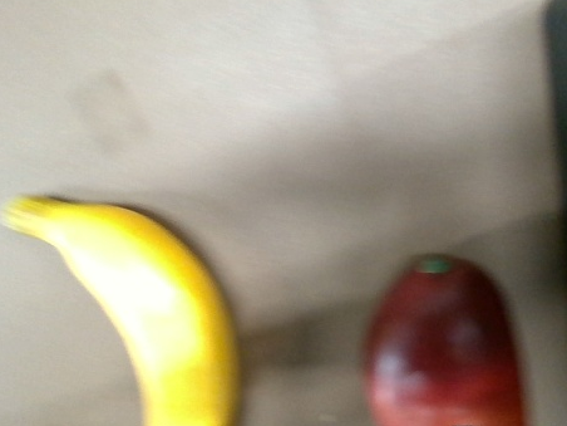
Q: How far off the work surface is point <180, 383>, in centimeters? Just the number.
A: 3.3
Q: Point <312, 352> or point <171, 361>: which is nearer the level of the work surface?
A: point <312, 352>
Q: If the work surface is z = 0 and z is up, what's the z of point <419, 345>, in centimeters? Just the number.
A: 4.9
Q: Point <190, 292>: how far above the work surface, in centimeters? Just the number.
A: 2.4
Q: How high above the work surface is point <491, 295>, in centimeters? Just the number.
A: 4.0
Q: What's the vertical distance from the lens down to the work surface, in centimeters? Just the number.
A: 20.7
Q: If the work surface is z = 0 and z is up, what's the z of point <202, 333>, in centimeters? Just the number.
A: 2.7
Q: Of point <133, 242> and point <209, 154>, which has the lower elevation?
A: point <209, 154>
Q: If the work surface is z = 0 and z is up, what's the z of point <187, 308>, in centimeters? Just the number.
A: 2.7
